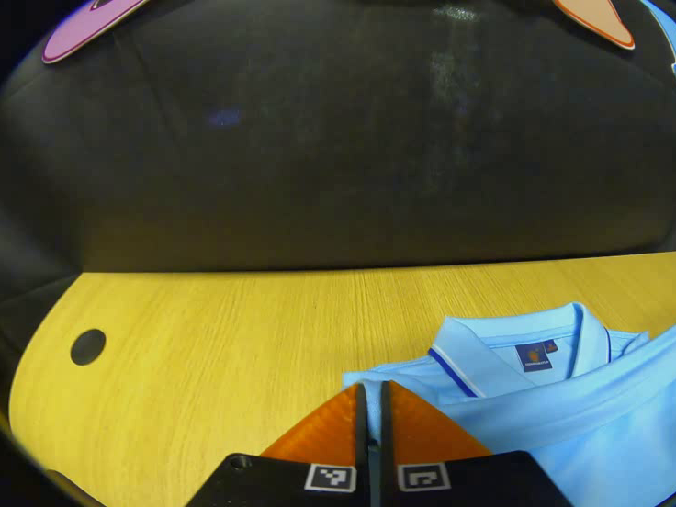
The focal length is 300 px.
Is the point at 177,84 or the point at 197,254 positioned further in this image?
the point at 197,254

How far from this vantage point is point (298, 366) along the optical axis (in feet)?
0.62

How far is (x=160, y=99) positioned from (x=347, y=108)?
14.9 cm

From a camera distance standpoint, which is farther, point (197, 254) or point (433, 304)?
point (197, 254)

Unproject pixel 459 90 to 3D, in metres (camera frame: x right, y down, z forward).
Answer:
(0.083, -0.136, 0.169)

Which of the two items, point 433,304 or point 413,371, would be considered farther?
point 433,304

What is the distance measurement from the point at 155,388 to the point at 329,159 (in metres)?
0.24

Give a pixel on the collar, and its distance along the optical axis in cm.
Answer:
(525, 344), 18.5 cm

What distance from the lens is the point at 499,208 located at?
0.23m

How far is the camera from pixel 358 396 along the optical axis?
11.9cm

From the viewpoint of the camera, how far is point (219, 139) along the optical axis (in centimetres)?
19.5

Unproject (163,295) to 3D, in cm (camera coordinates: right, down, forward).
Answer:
(-18.3, 4.6, 26.3)

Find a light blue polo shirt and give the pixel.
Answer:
(600, 422)

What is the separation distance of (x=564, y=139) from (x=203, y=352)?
1.189 feet

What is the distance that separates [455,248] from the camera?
26.2cm

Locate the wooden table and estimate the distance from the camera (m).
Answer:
[230, 331], 0.222 m

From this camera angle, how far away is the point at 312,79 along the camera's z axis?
169 millimetres

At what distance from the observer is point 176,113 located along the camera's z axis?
0.580 feet

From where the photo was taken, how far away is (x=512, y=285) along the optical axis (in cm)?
24.8

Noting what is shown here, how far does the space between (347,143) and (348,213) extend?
66mm
